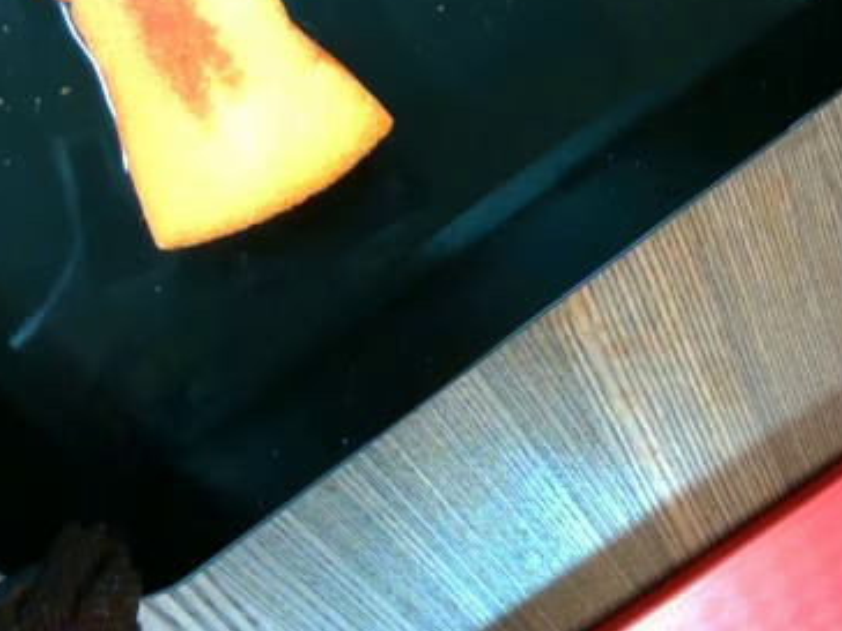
Query: from the fingertips, is the orange sponge @ 207,63 under 6 cm away
Answer yes or no.
Result: no
